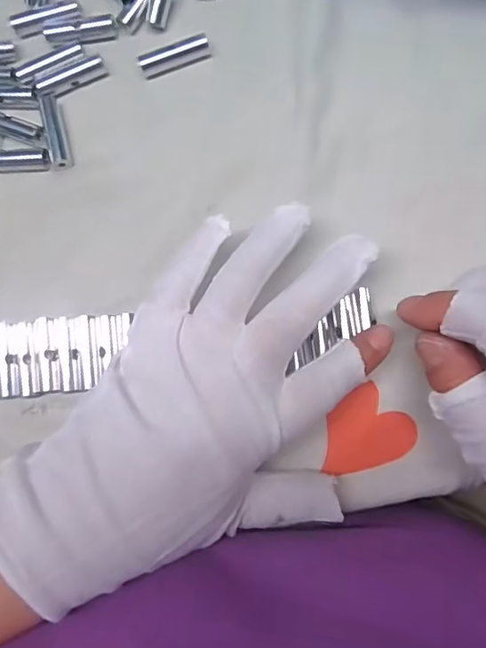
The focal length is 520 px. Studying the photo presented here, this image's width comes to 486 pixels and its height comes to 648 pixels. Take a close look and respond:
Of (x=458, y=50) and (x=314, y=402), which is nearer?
(x=314, y=402)

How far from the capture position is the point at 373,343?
0.218m

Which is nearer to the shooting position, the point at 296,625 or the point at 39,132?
the point at 296,625

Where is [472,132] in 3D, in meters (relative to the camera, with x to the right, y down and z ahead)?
(0.106, -0.089, 0.234)

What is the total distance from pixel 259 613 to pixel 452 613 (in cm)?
7.3

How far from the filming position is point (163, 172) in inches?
9.85

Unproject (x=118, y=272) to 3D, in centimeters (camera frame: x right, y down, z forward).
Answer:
(-5.9, -2.5, 24.7)

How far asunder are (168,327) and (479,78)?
0.601ft

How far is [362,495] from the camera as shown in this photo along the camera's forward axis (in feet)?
0.767

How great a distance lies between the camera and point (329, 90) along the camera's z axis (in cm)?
24.0

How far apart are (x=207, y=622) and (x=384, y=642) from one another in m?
0.065

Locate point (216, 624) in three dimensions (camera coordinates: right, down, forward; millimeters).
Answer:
(-10, 110, 193)

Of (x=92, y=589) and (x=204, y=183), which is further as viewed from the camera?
(x=204, y=183)

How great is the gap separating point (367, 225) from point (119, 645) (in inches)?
7.74

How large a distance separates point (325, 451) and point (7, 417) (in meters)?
0.151

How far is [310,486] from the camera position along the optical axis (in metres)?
0.220

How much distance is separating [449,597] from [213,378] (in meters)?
0.125

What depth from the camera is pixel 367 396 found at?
236 mm

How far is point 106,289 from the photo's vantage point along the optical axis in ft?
0.810

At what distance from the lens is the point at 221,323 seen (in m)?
0.202

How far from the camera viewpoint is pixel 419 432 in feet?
0.763
